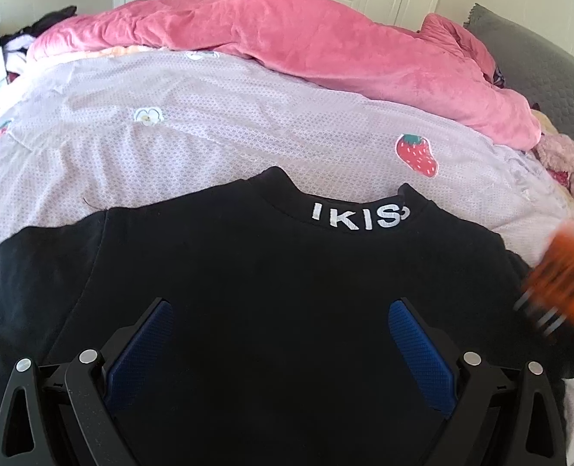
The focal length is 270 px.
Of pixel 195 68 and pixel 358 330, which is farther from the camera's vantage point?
pixel 195 68

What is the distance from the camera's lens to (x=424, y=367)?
7.6 cm

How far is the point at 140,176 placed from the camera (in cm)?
19.3

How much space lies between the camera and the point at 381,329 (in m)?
0.146

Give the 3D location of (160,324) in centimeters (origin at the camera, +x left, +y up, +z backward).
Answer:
(5.2, -3.8, -9.7)

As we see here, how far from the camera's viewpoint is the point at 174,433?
0.091m

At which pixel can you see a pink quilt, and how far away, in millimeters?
(301, 45), 342 millimeters

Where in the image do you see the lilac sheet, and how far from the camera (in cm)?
(202, 136), 23.1 cm

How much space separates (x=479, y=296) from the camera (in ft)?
0.558

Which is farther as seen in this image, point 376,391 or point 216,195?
point 216,195

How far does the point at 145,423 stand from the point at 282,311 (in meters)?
0.097

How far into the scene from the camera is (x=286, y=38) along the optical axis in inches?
13.67

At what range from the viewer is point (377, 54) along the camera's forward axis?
1.049ft

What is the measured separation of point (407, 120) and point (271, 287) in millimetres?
320

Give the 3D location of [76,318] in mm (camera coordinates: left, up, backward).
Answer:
(115, -47, -106)

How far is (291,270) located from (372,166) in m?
0.159

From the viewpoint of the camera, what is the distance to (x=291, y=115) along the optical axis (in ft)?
0.925

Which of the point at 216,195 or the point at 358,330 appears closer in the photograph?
the point at 358,330

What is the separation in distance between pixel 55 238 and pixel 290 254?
164 millimetres
